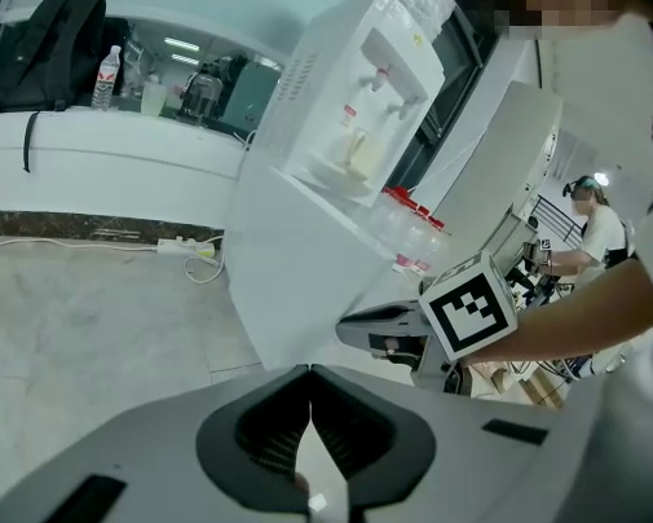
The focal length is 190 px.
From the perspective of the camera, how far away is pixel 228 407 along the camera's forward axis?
0.188 feet

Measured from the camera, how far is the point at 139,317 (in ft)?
1.089

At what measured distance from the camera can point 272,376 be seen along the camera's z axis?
87 mm

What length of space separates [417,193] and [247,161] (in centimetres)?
136.3

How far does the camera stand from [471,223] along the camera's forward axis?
46.38 inches

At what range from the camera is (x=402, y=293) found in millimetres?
1178

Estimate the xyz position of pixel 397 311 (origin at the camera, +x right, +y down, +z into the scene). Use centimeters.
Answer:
(9.1, 6.3, 24.0)

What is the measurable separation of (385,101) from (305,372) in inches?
21.64

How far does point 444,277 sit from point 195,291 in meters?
0.580

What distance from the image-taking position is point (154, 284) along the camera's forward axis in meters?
0.422

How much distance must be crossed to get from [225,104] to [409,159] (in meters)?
1.395

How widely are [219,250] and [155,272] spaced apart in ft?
0.790

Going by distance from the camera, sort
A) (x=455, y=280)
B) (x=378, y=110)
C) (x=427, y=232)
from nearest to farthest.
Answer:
(x=455, y=280)
(x=378, y=110)
(x=427, y=232)

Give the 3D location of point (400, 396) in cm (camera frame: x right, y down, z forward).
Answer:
(3.2, 5.6, 7.1)

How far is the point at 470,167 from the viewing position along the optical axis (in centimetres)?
117.5

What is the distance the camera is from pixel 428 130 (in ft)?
3.967

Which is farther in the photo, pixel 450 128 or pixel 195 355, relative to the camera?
pixel 450 128

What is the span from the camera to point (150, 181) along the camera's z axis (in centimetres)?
41.6

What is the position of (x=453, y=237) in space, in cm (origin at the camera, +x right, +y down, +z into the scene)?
(88.8, -16.9, 126.1)

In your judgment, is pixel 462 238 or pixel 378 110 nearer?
pixel 378 110

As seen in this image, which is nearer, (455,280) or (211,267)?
(455,280)

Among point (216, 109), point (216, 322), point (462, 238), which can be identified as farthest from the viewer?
point (462, 238)

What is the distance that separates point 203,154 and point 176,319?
0.466 m
